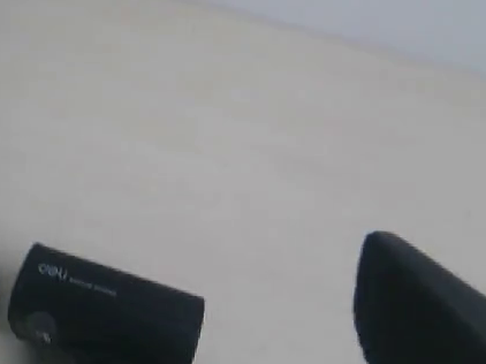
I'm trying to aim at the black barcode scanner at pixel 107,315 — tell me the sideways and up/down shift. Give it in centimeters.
3.0 cm left, 11.1 cm down
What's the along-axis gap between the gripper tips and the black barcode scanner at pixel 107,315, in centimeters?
11.8 cm
